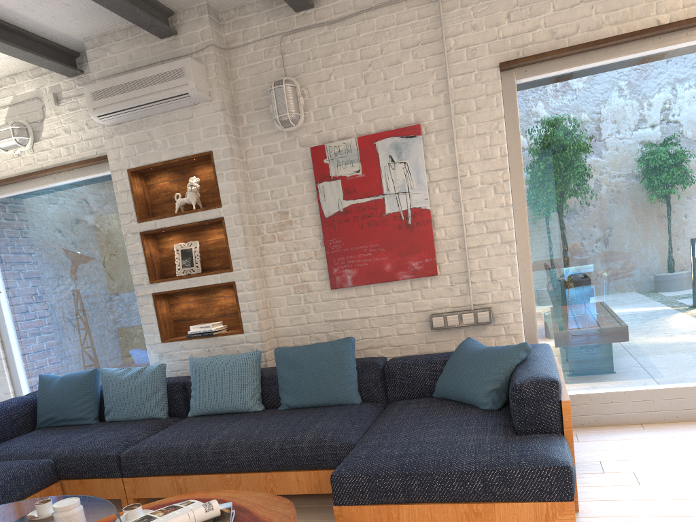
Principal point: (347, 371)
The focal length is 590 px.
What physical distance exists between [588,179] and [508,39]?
3.15ft

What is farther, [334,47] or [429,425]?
[334,47]

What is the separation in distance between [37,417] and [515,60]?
4014 millimetres

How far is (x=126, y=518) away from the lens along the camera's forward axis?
217cm

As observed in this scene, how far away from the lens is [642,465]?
3.15 m

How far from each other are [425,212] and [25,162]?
10.4ft

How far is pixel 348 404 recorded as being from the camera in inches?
142

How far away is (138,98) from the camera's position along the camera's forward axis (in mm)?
3856

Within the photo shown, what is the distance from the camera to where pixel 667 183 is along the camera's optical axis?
139 inches

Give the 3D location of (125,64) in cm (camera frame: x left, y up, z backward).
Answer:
(152, 209, -404)

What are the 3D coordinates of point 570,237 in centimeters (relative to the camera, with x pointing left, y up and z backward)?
(-141, 85, -375)

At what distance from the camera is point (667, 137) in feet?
11.4

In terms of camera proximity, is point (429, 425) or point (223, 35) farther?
point (223, 35)

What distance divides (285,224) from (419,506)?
2.41 m

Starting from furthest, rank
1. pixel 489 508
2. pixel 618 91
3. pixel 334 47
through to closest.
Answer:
pixel 334 47, pixel 618 91, pixel 489 508

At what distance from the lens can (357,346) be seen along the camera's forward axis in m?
4.18

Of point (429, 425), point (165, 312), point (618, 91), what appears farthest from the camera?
point (165, 312)

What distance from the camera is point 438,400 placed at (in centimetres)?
342

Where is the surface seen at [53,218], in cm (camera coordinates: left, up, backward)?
(237, 123, -477)

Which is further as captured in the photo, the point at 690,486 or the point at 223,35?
the point at 223,35

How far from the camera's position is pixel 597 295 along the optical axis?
377cm

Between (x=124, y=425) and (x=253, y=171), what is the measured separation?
195 cm

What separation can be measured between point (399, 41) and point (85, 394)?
3.16m
